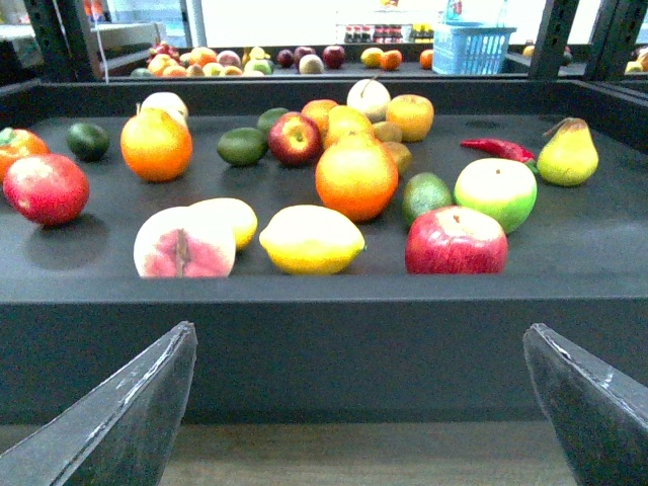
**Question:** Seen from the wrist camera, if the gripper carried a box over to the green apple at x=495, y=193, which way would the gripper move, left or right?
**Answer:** right

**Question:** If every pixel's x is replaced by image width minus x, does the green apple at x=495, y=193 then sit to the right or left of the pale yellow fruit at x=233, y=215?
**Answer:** left

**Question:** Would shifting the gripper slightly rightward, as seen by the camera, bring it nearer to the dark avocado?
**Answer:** yes

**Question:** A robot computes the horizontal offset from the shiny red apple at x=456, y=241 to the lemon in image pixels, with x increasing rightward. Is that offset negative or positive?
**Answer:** negative

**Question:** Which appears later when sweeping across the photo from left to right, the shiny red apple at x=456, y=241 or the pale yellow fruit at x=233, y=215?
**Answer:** the shiny red apple

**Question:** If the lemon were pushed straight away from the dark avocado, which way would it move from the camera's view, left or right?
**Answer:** left

